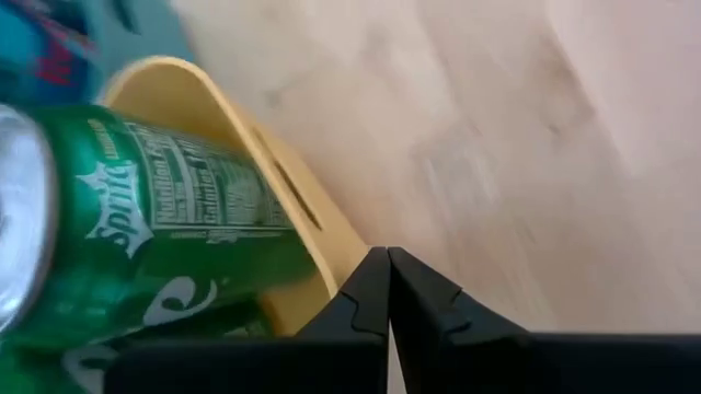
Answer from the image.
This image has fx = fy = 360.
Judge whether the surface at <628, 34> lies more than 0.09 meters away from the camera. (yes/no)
yes

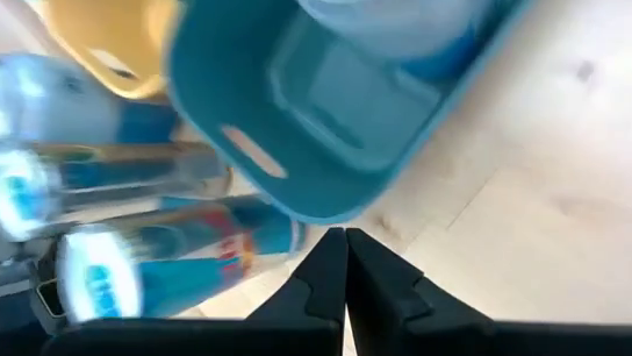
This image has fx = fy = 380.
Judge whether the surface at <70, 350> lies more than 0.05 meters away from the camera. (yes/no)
no

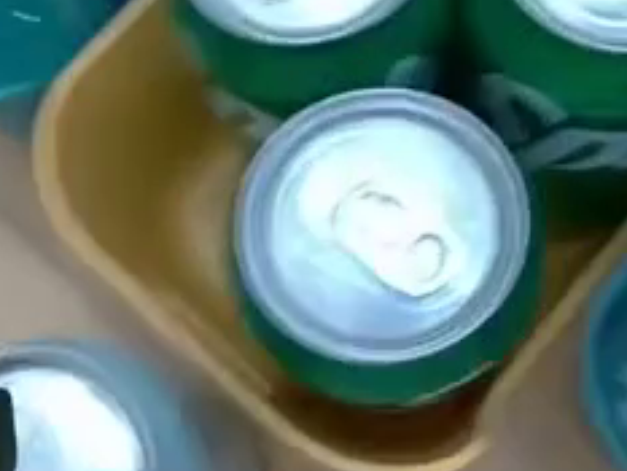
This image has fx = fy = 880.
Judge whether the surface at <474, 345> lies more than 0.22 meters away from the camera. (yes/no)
no

